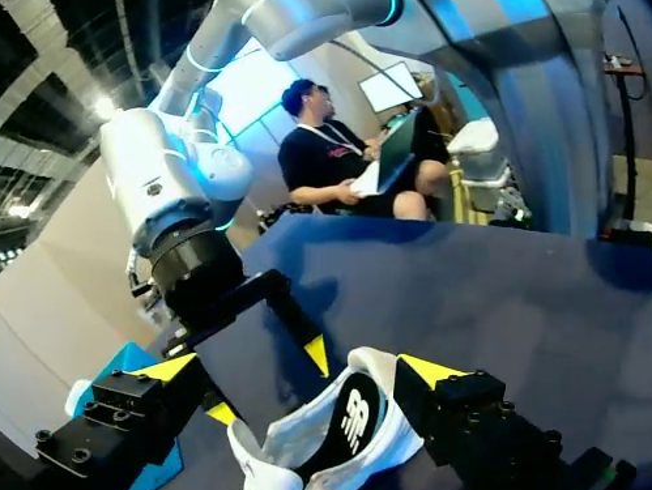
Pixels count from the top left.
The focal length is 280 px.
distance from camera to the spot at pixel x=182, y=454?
340 millimetres
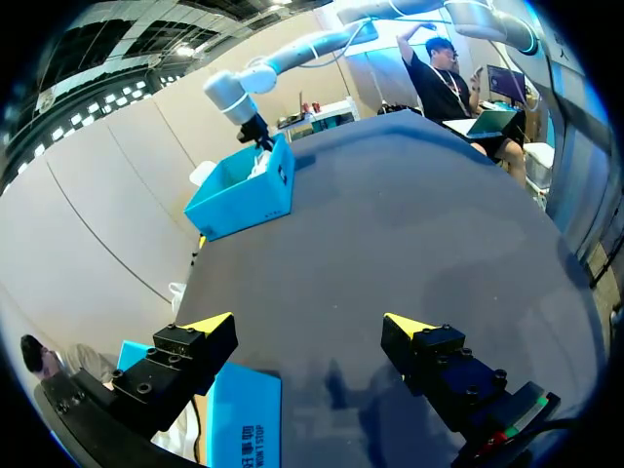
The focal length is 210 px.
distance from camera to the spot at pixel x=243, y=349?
326 millimetres
